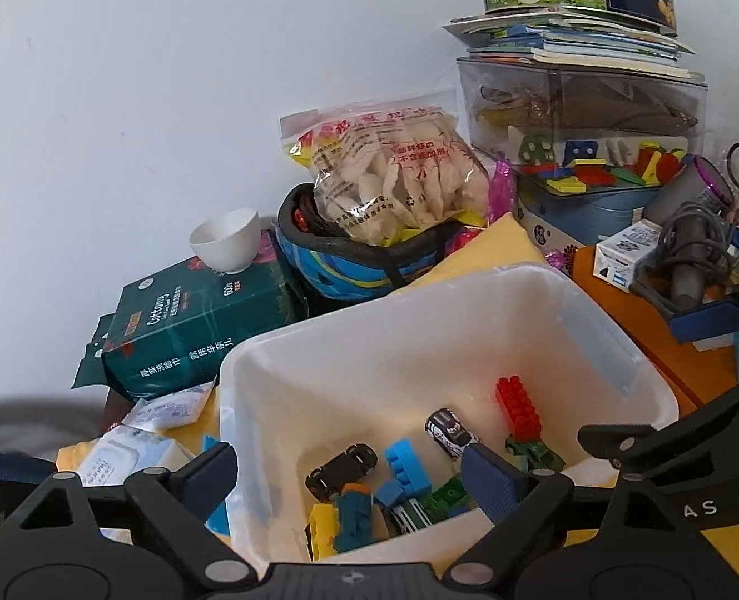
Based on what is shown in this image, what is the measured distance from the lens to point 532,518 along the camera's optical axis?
7.1 centimetres

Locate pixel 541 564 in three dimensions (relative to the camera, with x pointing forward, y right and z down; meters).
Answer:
(0.055, 0.030, 0.043)

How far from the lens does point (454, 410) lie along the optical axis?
38.0cm

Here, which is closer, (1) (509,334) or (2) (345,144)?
(1) (509,334)

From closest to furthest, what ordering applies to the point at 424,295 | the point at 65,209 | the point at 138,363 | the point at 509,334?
the point at 424,295, the point at 509,334, the point at 138,363, the point at 65,209

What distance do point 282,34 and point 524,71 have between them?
0.328 meters

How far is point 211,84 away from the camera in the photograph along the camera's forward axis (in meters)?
0.500

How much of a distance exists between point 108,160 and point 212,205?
18.2cm

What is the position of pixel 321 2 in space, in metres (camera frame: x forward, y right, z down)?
(0.481, -0.061, -0.431)

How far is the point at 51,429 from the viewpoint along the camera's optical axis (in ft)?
2.194

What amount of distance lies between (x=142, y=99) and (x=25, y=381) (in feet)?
1.918

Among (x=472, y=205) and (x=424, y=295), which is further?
(x=472, y=205)

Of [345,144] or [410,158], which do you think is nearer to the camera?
[410,158]

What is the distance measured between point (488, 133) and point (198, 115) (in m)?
0.420

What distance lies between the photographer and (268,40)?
49.2 cm

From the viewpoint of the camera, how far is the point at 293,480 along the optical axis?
0.325 meters

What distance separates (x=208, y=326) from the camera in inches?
18.59

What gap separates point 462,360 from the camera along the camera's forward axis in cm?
35.7

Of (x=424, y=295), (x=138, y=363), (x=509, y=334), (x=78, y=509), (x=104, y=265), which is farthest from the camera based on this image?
(x=104, y=265)

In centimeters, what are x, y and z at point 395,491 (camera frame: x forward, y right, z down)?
(29.6, 2.1, 14.7)

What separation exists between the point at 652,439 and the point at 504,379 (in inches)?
10.35

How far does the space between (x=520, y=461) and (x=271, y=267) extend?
14.66 inches

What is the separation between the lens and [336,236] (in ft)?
1.630
